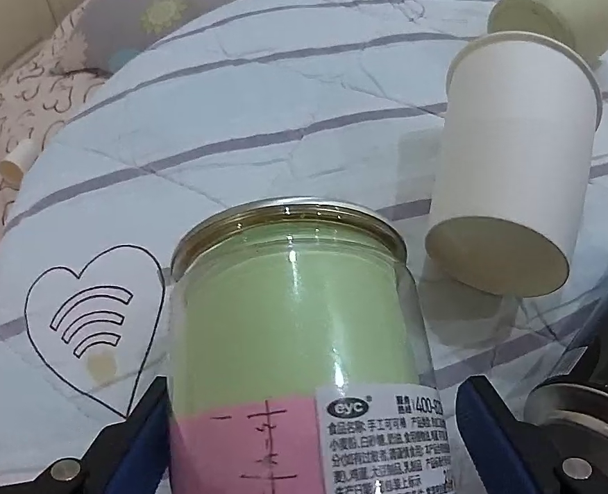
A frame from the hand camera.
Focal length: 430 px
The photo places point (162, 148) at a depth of 194 millimeters.
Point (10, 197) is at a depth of 743 millimeters.
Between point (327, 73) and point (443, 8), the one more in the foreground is point (327, 73).
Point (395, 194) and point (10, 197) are 872 millimeters apart.
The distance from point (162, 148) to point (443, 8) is 232 millimeters.
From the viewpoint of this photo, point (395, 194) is 178 millimeters away.
